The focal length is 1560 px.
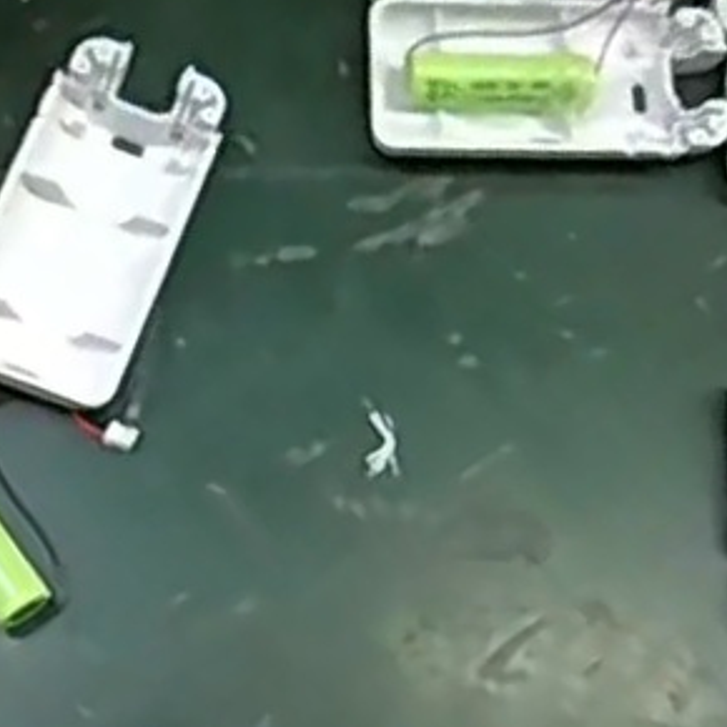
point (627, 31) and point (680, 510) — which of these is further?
point (627, 31)

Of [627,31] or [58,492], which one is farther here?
[627,31]

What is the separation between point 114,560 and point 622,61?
0.194m

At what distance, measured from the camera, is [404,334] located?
0.404m

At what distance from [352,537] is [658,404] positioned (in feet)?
0.282

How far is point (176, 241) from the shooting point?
15.63 inches

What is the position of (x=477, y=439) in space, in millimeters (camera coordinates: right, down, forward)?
(29, 20, 396)

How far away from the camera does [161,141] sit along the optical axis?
0.411 meters

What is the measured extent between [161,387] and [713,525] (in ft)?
0.468

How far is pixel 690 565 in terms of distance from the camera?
0.390m

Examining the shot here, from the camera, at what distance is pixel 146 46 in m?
0.417

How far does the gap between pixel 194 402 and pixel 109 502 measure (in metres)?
0.033

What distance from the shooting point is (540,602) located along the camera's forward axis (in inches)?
15.14

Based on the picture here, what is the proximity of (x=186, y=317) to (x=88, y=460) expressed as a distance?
45 millimetres

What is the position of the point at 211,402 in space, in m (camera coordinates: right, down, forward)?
(-0.038, 0.010, 0.392)

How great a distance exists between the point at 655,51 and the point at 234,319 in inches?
5.43

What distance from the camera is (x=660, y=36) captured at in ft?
1.413

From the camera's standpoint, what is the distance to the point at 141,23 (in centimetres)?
42.4

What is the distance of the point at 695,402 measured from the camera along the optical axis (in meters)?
0.400

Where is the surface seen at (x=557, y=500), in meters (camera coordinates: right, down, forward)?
(0.049, 0.034, 0.393)
